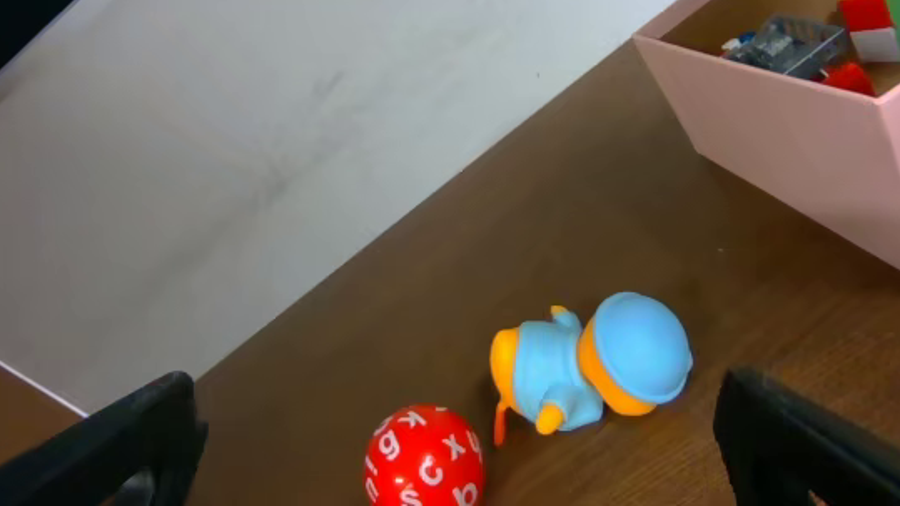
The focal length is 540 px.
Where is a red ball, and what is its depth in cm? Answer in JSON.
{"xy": [423, 453], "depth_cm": 26.5}
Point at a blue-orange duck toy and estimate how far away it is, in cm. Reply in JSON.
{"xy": [568, 369], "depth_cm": 27.6}
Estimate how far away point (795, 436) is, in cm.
7.3
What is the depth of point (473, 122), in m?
0.619
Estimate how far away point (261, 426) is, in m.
0.504
